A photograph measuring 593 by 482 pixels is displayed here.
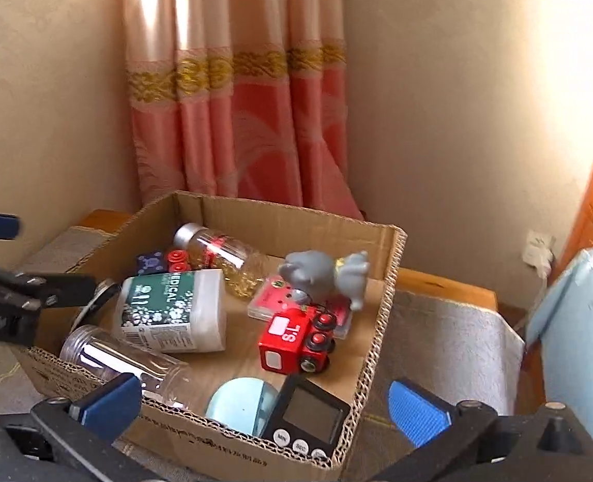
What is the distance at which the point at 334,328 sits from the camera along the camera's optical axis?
302 mm

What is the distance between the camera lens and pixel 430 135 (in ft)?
3.145

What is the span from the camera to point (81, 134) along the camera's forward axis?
0.487 meters

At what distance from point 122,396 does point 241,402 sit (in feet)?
0.464

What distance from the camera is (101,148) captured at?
53.3cm

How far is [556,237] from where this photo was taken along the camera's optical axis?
3.100 ft

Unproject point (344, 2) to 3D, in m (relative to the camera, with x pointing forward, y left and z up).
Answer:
(0.856, -0.134, 0.622)

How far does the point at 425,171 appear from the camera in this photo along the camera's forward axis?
1.014 m

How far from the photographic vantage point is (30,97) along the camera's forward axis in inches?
15.13

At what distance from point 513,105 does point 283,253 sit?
2.650 ft

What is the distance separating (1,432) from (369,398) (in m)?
0.266

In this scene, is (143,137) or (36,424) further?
(143,137)

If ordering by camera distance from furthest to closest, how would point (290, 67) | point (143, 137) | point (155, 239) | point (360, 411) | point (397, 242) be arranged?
point (290, 67), point (143, 137), point (155, 239), point (397, 242), point (360, 411)

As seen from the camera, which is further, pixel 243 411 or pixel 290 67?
pixel 290 67

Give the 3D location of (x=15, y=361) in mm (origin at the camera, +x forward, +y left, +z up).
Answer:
(281, 267, -107)

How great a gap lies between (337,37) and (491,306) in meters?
0.705

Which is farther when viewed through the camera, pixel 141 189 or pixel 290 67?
pixel 290 67

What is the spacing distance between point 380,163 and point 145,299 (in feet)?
2.903

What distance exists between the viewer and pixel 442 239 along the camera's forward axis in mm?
1094

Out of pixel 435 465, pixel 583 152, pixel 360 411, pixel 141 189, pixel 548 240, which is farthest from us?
pixel 548 240

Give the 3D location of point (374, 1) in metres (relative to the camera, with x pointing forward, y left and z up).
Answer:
(0.831, -0.207, 0.616)

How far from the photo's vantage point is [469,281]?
112.1 cm

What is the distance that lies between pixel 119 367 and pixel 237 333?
11.3 cm
